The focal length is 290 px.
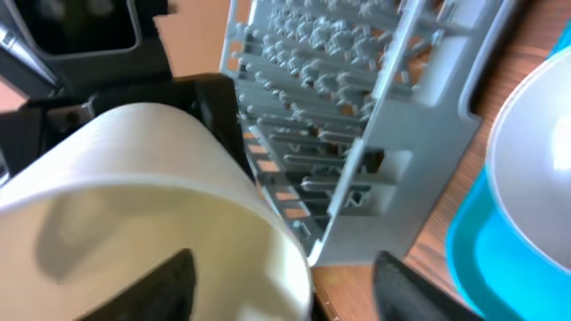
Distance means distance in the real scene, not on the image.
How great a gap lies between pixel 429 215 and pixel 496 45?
150mm

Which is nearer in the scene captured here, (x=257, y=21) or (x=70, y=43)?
(x=70, y=43)

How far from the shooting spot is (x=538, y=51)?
0.198 m

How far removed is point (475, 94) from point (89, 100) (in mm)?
269

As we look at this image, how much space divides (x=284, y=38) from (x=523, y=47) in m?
0.361

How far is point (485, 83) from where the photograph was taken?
0.228 m

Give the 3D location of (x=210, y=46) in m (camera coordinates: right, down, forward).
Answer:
(-0.185, -0.286, 0.734)

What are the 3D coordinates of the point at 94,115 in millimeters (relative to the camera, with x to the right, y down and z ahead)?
(-90, -21, 137)

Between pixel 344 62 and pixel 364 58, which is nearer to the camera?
pixel 364 58

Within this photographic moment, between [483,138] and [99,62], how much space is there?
0.863ft

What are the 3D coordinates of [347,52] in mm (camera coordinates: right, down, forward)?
(81, -135, 363)

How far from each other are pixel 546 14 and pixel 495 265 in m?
0.178

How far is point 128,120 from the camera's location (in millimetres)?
95

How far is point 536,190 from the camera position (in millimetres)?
174

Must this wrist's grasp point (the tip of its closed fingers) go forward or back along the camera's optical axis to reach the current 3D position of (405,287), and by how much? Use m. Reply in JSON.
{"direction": "back", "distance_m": 0.025}

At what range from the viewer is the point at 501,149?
17.3cm

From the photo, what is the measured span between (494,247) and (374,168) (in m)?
0.104

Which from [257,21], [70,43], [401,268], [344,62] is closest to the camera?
[401,268]

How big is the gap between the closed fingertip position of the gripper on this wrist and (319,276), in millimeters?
357

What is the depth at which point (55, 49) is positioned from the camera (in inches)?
4.91

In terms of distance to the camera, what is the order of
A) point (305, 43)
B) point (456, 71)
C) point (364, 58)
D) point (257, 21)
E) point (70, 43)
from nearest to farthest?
point (70, 43), point (456, 71), point (364, 58), point (305, 43), point (257, 21)

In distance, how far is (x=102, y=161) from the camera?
6.2 cm

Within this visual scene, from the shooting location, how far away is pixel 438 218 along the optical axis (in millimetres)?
257

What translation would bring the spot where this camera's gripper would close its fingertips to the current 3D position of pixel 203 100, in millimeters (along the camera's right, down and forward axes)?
(-39, -64, 49)

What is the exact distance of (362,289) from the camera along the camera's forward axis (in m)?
0.339

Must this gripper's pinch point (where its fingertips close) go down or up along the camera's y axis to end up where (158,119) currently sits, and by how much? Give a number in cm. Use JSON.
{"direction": "up", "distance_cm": 4.9}

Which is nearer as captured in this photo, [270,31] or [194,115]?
[194,115]
